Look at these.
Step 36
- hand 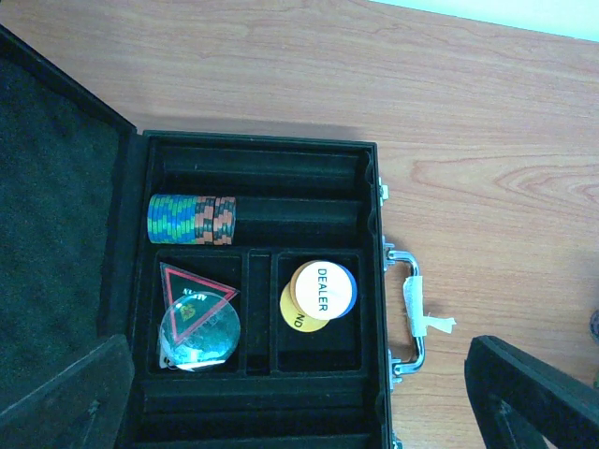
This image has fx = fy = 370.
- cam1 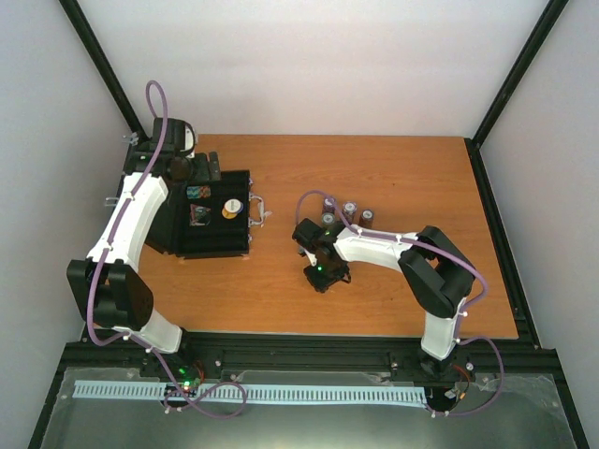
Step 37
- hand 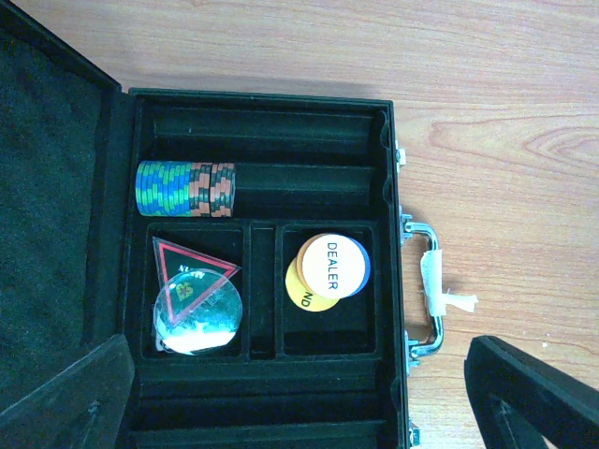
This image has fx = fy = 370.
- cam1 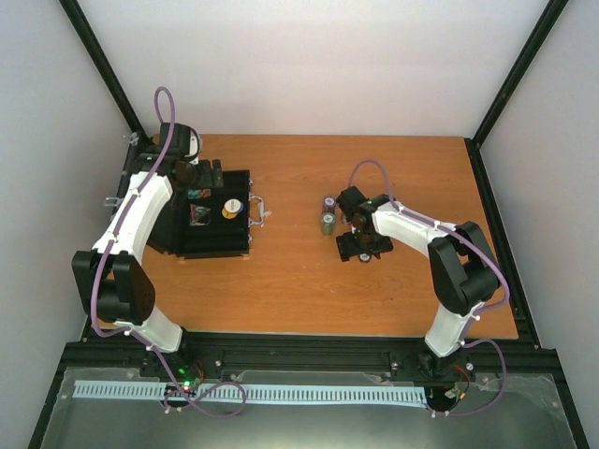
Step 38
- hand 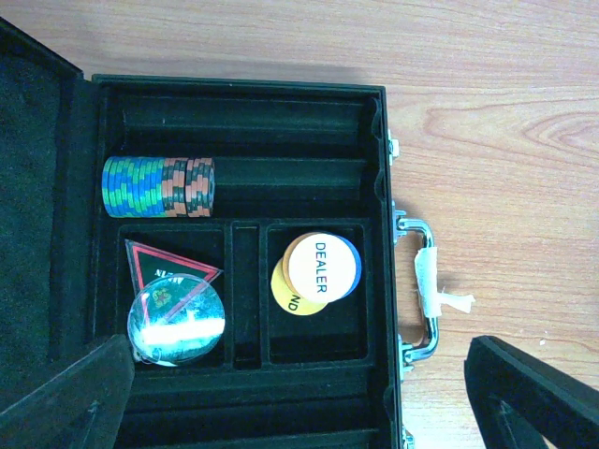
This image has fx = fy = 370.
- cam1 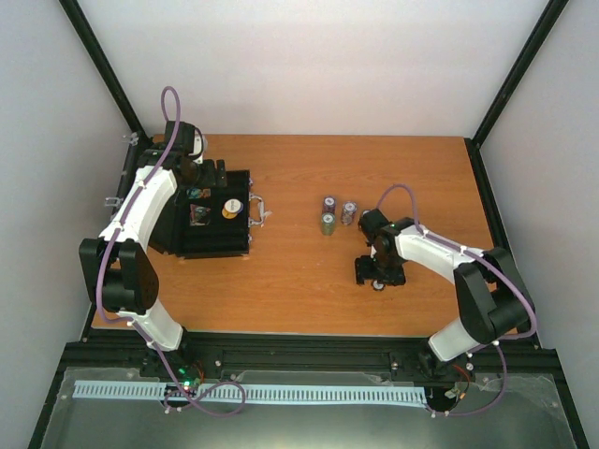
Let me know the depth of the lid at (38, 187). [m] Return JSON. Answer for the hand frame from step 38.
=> {"answer_m": 0.213}
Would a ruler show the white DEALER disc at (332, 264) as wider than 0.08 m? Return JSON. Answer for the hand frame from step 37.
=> {"answer": false}
